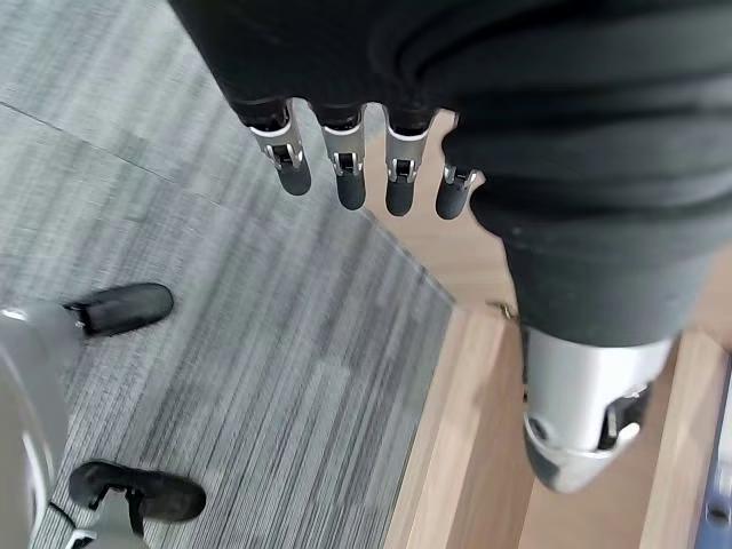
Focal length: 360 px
Estimate depth: the point at [162, 340]. In cm, please.

The point at [162, 340] appears at a camera distance of 56.2 cm.

How far from the camera would you say the point at [102, 223] is in cm?

The point at [102, 223] sits 52.4 cm from the camera.

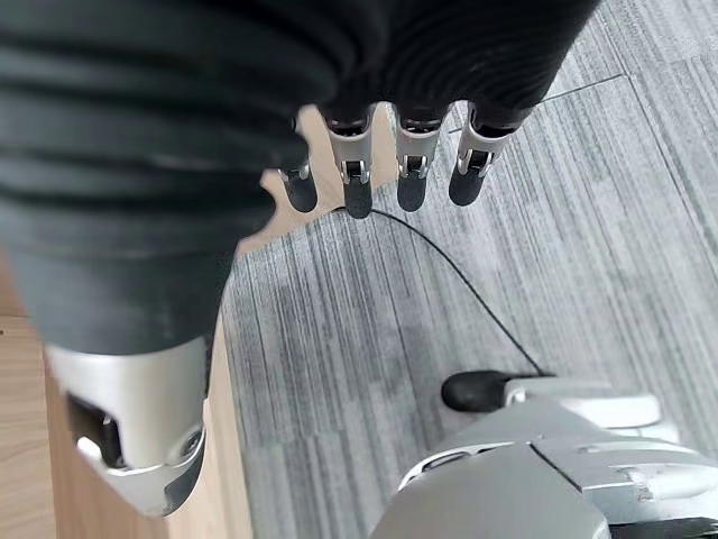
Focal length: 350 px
Estimate depth: the point at [323, 482]. In cm, please.

The point at [323, 482] appears at a camera distance of 63.1 cm.

How far from the camera would you say the point at [408, 44] is in cm?

The point at [408, 44] sits 7.0 cm from the camera.

